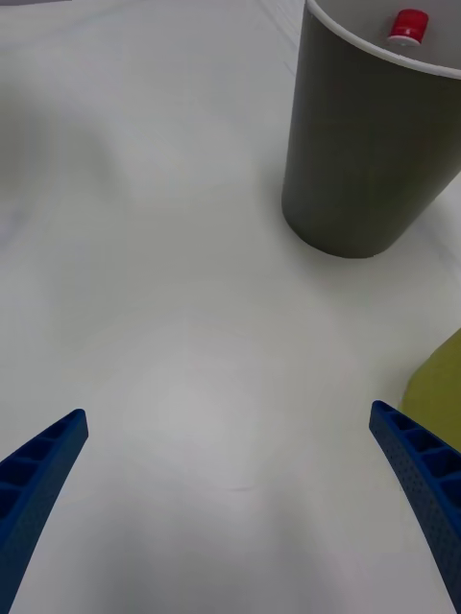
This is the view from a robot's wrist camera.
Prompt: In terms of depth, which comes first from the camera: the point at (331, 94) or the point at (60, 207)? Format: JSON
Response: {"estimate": "point at (331, 94)"}

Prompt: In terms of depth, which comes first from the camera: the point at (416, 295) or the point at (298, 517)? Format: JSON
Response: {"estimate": "point at (298, 517)"}

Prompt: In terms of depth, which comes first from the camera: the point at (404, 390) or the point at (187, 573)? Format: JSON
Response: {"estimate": "point at (187, 573)"}

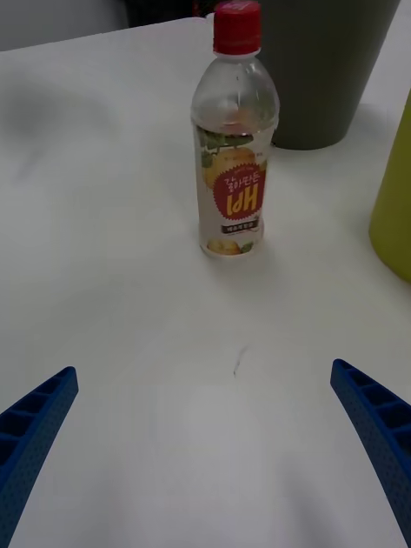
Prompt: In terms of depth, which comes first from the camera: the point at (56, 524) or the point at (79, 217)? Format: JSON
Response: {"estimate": "point at (56, 524)"}

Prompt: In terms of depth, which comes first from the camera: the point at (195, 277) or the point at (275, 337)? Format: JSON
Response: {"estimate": "point at (275, 337)"}

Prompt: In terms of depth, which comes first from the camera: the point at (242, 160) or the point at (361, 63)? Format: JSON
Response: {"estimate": "point at (242, 160)"}

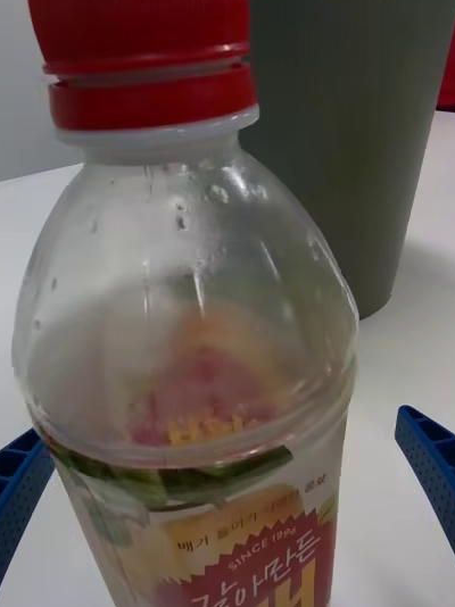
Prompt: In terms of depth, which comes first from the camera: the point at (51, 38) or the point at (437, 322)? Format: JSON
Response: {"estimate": "point at (51, 38)"}

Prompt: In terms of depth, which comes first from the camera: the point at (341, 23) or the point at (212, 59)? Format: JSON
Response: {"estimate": "point at (212, 59)"}

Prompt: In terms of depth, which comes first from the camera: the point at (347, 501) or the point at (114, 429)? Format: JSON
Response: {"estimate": "point at (114, 429)"}

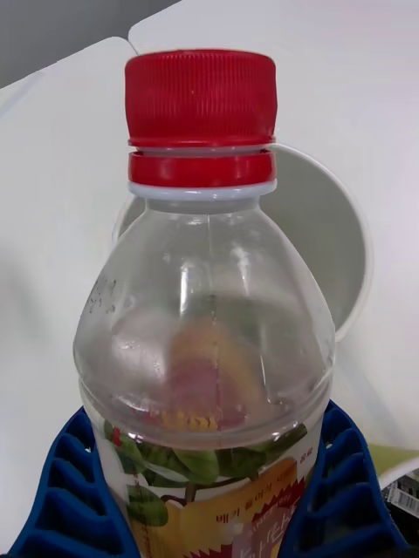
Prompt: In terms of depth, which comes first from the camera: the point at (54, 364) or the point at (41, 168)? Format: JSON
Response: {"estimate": "point at (54, 364)"}

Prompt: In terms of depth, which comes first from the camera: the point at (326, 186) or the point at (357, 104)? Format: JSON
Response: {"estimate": "point at (326, 186)"}

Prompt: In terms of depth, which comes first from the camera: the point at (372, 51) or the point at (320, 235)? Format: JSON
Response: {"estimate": "point at (320, 235)"}

